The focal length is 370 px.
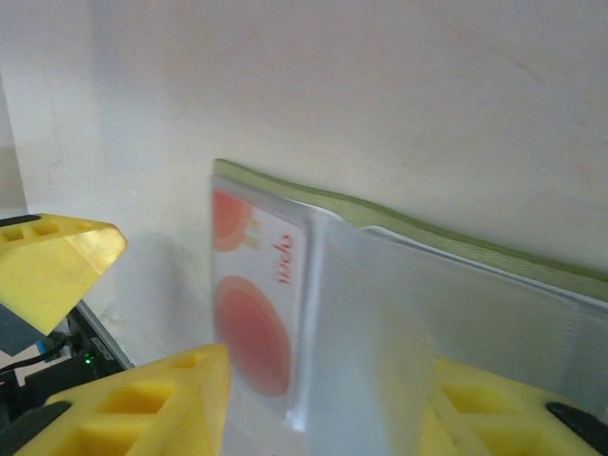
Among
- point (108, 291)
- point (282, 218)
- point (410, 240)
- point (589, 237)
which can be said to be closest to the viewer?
point (589, 237)

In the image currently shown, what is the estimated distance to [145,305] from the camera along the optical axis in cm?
27.2

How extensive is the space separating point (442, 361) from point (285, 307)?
0.219ft

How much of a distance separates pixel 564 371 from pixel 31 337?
0.210 metres

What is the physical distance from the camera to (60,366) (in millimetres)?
356

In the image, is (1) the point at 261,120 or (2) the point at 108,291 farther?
(2) the point at 108,291

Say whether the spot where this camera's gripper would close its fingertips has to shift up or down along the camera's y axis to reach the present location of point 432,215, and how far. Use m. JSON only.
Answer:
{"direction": "up", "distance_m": 0.037}

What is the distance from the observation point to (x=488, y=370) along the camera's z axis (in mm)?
98

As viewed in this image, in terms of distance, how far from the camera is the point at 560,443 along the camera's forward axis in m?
0.054

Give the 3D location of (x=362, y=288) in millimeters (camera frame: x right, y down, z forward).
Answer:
(19, 19, 115)

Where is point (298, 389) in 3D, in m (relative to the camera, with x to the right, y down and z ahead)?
(-0.001, 0.063, 0.145)

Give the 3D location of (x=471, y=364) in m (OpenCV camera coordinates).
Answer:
(0.046, 0.037, 0.101)

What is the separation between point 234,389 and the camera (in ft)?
0.643

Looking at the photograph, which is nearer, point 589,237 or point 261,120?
point 589,237

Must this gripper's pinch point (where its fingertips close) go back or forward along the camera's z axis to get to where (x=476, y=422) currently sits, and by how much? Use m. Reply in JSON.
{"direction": "back", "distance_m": 0.035}

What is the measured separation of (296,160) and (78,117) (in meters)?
0.240

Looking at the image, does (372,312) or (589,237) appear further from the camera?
(372,312)

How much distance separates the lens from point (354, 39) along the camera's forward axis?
4.18 inches

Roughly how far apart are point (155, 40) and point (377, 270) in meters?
0.158

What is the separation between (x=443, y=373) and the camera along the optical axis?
0.243ft

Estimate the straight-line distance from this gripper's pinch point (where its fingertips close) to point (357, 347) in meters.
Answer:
0.033

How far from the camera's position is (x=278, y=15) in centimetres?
12.4

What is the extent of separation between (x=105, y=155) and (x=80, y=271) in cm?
12.0

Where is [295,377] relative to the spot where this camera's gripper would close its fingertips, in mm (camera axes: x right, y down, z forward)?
(-4, 24, 49)

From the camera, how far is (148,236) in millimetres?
240

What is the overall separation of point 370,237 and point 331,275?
0.020 meters

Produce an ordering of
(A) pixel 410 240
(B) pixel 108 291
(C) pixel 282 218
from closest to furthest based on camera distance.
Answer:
1. (A) pixel 410 240
2. (C) pixel 282 218
3. (B) pixel 108 291
